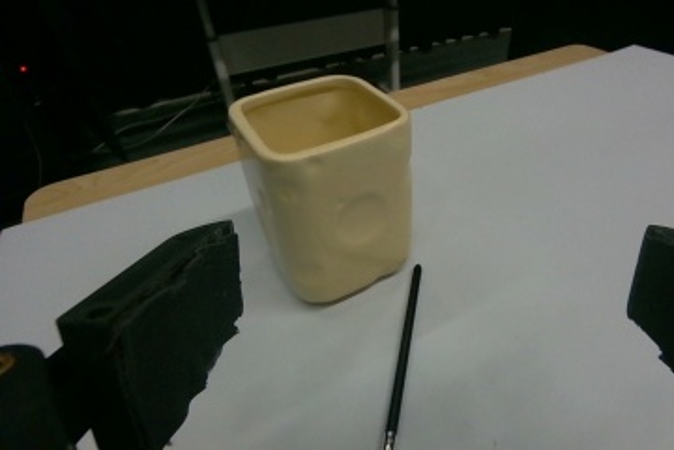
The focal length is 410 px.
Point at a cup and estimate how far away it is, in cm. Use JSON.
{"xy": [321, 128], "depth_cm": 26.9}
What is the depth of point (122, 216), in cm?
33.0
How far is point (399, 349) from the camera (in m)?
0.233
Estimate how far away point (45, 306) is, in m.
0.261
